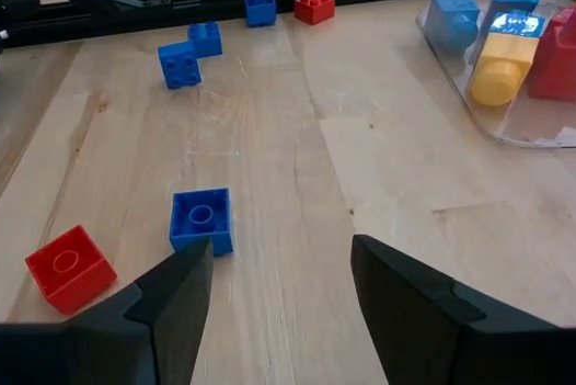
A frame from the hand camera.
Input: If the camera were centred on the red block located at (68, 268) and should pan to centre the small blue block located at (199, 219), which pan direction would be an error, left or right?
Output: Left.
Input: If a vertical line through the gripper splits the frame and I delete the piece holding the red block located at (68, 268), is it the right or left piece that gets deleted?
Output: Left.
